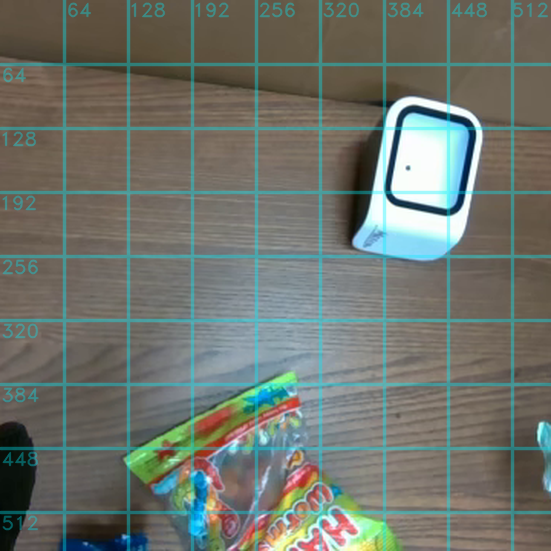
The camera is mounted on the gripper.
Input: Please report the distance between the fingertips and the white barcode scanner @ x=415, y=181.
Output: Approx. 35.9 cm.
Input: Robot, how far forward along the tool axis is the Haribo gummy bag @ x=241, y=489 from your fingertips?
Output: Approx. 18.7 cm.
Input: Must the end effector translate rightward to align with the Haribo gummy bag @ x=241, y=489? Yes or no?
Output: No.
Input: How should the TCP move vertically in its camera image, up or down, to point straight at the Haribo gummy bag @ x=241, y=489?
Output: Down.
